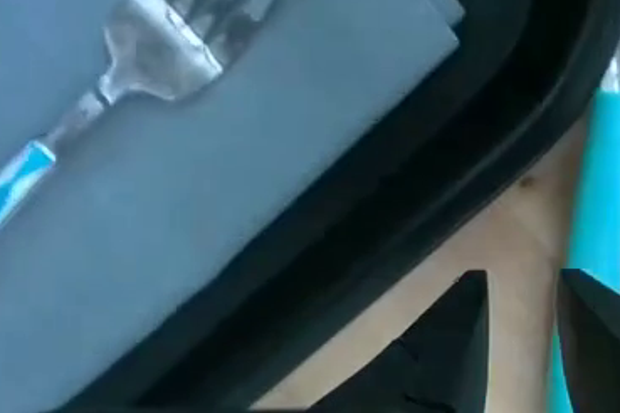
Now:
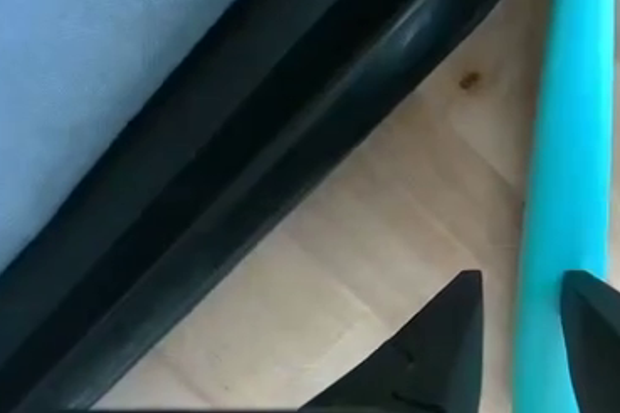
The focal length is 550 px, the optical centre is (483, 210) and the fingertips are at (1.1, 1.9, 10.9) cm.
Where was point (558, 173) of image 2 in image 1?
[588, 247]
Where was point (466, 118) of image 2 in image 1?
[522, 207]
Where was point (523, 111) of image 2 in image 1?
[564, 204]
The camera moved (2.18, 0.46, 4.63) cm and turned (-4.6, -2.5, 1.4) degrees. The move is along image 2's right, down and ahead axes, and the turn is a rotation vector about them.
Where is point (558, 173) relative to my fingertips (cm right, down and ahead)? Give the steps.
Match in image 1: (588, 247)
Lens distortion: small
With the camera's turn undone = (588, 247) rotated by (4.6, 2.5, -1.4) degrees = (613, 200)
Parallax in x = 613 - 558 = 55 px
Pixels from centre = 613 - 483 = 130 px
Depth = (focal length * move right - pixels from centre * move ahead) / parallax = (550 * 2.18 - 130 * 4.63) / 55 = (1199 - 601.9) / 55 = 597.1 / 55 = 10.9 cm
Right of the camera = (x - centre x) * depth / focal length = (558 - 483) * 10.9 / 550 = 1.5 cm
Down from the camera = (y - centre y) * depth / focal length = (173 - 210) * 10.9 / 550 = -0.7 cm
Offset = (right, down, depth) - fingertips = (1.5, -0.7, 10.9) - (1.1, 1.9, 10.9) = (0.4, -2.6, 0.0) cm
Between the fingers? no
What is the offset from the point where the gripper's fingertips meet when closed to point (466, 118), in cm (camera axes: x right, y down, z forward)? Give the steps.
Match in image 1: (522, 207)
Lens distortion: small
With the camera's turn undone = (522, 207) rotated by (4.6, 2.5, -1.4) degrees = (546, 161)
Parallax in x = 546 - 466 = 80 px
Pixels from centre = 546 - 483 = 63 px
Depth = (focal length * move right - pixels from centre * move ahead) / parallax = (550 * 2.18 - 63 * 4.63) / 80 = (1199 - 291.69) / 80 = 907.31 / 80 = 11.3 cm
Right of the camera = (x - centre x) * depth / focal length = (466 - 483) * 11.3 / 550 = -0.3 cm
Down from the camera = (y - centre y) * depth / focal length = (118 - 210) * 11.3 / 550 = -1.9 cm
Offset = (right, down, depth) - fingertips = (-0.3, -1.9, 11.3) - (1.1, 1.9, 10.9) = (-1.4, -3.8, 0.4) cm
Between the fingers? no
